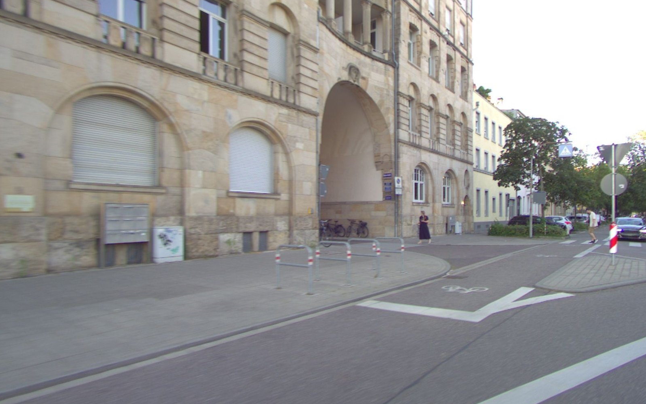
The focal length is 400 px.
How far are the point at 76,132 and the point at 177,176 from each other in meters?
2.80

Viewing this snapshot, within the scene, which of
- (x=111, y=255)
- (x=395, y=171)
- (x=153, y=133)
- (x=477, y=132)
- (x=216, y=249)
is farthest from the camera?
(x=477, y=132)

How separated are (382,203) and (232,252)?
38.8 feet

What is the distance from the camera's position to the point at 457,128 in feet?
98.6

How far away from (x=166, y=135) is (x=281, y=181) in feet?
16.1

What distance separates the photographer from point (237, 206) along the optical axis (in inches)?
549

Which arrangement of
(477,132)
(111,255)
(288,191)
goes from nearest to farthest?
(111,255) → (288,191) → (477,132)

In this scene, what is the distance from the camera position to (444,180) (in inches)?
1149

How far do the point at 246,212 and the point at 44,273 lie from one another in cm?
633

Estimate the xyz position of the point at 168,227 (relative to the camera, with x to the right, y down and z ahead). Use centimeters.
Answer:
(-436, 69, 1148)

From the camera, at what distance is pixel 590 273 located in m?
8.85

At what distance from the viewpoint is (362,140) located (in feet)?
79.4

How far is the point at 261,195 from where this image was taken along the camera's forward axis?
1475 centimetres

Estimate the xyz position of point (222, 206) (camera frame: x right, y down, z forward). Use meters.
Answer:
(-3.31, 0.13, 13.48)

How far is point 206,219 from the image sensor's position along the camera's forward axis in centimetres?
1265

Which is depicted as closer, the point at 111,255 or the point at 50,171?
the point at 50,171

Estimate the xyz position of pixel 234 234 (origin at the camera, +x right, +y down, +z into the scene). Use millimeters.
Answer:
(-2992, 1069, 13787)

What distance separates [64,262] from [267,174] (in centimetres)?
745

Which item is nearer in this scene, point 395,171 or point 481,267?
point 481,267

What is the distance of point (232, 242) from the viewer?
13.6 meters

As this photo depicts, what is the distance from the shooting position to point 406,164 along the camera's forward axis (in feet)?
77.3

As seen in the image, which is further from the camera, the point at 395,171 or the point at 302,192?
the point at 395,171

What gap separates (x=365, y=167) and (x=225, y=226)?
12558mm
